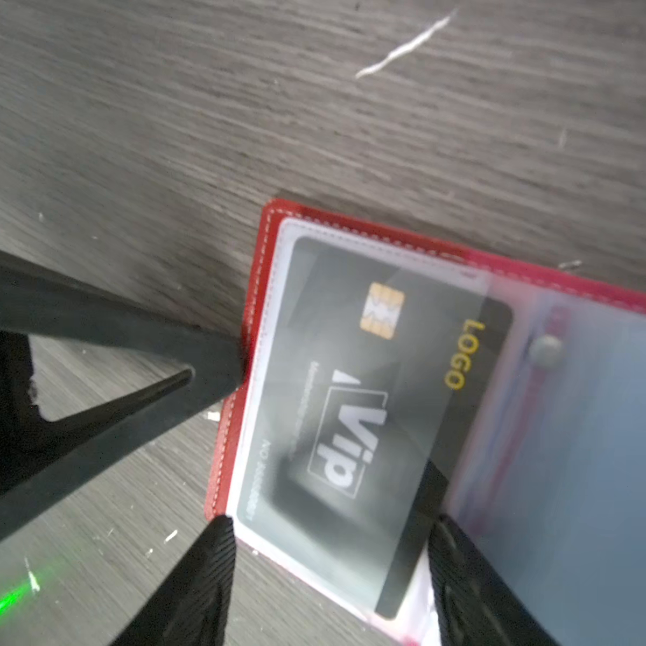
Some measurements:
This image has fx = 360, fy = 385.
Does the extended centerline of the gripper come within 2cm of the dark grey card located at x=376, y=401?
no
